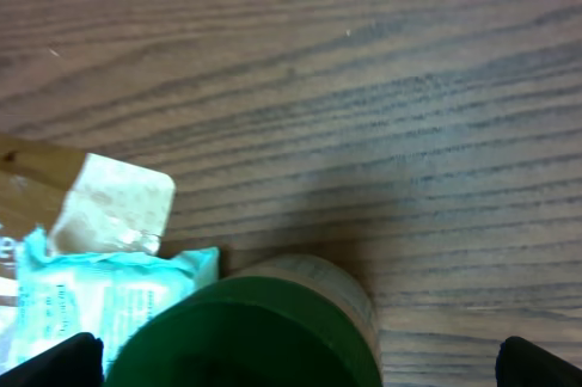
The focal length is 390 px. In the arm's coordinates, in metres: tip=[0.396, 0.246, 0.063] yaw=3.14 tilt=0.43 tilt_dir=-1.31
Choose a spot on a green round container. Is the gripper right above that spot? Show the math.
Green round container: at (188, 375)
Going straight down, the gripper lands at: (310, 355)
Offset right in the picture ≈ -0.018 m
Offset up in the picture ≈ 0.006 m, ignoring height (the point only appears below the landing spot because of the viewpoint)
Picture right, in the arm's axes = (cos(yaw), sin(yaw)) = (cos(3.14), sin(3.14)) = (-1.000, 0.002)
Picture up, in the arm's axes = (-sin(yaw), cos(yaw)) = (-0.002, -1.000)
Move = offset right × picture right + offset up × picture up = -0.018 × (-1.000, 0.002) + 0.006 × (-0.002, -1.000) = (0.018, -0.006) m
Goal = tip + move = (0.396, 0.246) + (0.018, -0.006) = (0.414, 0.240) m
Distance to move = √(0.018² + (-0.006)²) = 0.019 m
Lined up (within 0.02 m)? 0.019 < 0.02, so yes
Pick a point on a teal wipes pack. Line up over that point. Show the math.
Teal wipes pack: at (95, 293)
Going straight down, the gripper lands at: (310, 355)
Offset right in the picture ≈ -0.083 m
Offset up in the picture ≈ 0.005 m
Picture right, in the arm's axes = (cos(yaw), sin(yaw)) = (cos(3.14), sin(3.14)) = (-1.000, 0.002)
Picture up, in the arm's axes = (-sin(yaw), cos(yaw)) = (-0.002, -1.000)
Move = offset right × picture right + offset up × picture up = -0.083 × (-1.000, 0.002) + 0.005 × (-0.002, -1.000) = (0.083, -0.005) m
Goal = tip + move = (0.396, 0.246) + (0.083, -0.005) = (0.479, 0.241) m
Distance to move = √(0.083² + (-0.005)²) = 0.083 m
Lined up before moving (within 0.02 m)? 0.083 ≥ 0.02, so no
